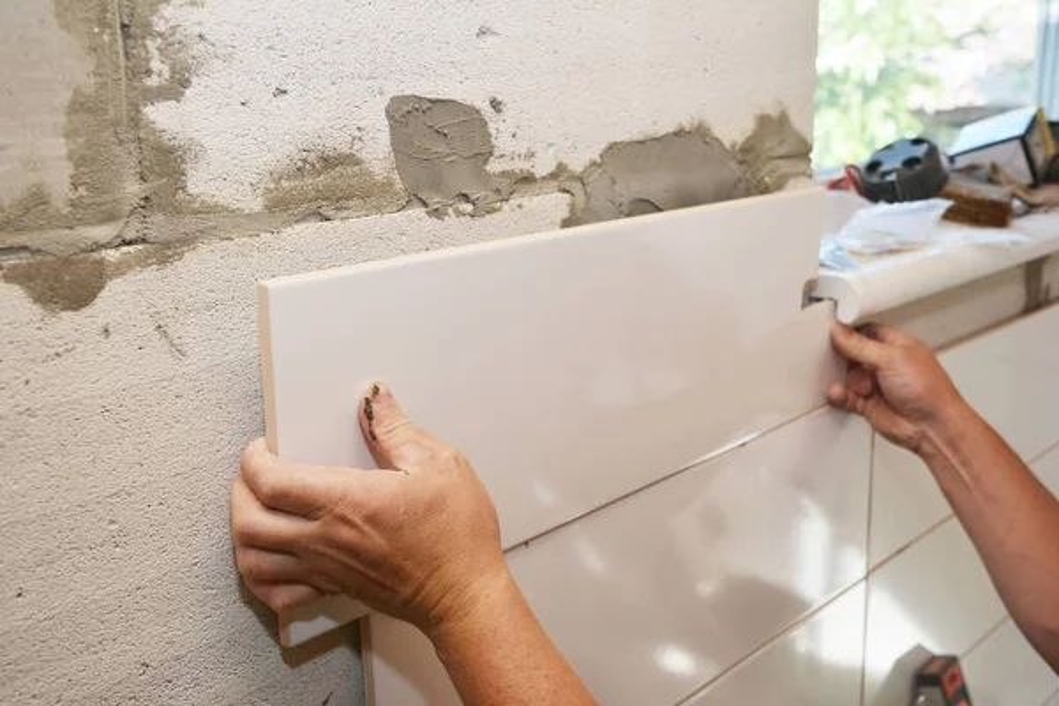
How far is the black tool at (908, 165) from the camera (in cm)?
125.8
